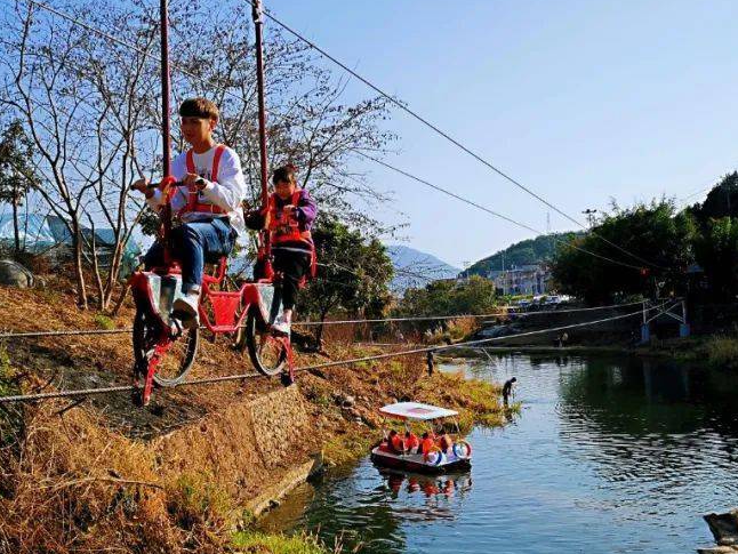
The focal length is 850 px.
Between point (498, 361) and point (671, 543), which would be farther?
point (498, 361)

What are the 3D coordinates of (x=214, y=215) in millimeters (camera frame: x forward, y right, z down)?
(6112, -1079, -431)

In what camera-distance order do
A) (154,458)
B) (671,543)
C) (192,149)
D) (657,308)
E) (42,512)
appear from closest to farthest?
(192,149) < (42,512) < (154,458) < (671,543) < (657,308)

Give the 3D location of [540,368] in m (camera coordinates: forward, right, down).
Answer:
(56.66, 11.57, 6.15)

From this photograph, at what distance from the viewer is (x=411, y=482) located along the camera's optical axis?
2359cm

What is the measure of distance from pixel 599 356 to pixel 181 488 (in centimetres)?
5047

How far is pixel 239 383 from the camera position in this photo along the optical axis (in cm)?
2323

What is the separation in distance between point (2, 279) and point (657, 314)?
47206 millimetres

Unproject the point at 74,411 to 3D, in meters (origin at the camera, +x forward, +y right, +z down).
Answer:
(12.96, -4.32, 2.00)

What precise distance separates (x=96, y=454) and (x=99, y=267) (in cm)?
1502

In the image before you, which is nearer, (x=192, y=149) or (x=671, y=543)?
(x=192, y=149)

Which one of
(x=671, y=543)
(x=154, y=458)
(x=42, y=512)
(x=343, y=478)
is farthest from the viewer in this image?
(x=343, y=478)

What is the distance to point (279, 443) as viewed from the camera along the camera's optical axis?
898 inches

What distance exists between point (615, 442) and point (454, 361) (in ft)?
99.3

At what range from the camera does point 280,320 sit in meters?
7.59

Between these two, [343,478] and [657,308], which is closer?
[343,478]

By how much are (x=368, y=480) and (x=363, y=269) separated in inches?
374

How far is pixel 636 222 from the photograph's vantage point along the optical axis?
199ft

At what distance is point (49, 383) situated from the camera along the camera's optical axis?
15.4 metres

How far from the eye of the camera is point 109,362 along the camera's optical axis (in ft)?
62.7

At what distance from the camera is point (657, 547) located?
17499 mm

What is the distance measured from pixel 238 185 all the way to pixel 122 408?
39.1ft

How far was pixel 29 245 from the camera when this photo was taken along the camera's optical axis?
2850 centimetres
